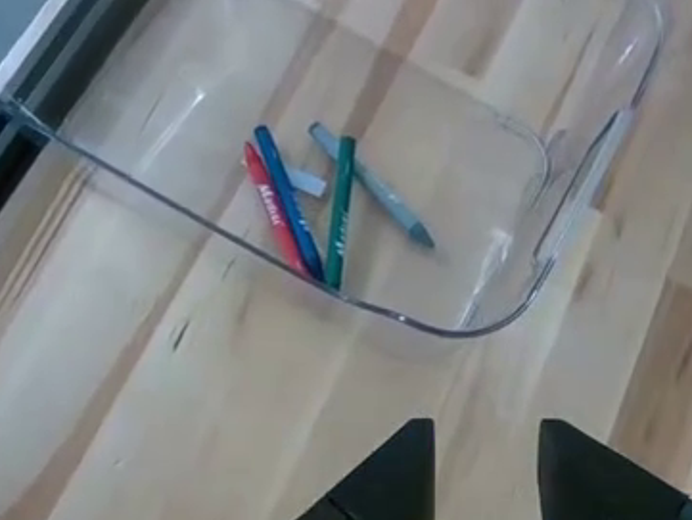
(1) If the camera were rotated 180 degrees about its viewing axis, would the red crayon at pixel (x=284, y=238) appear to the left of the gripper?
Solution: No
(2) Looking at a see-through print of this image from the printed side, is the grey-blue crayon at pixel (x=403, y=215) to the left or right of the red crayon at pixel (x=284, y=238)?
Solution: Right
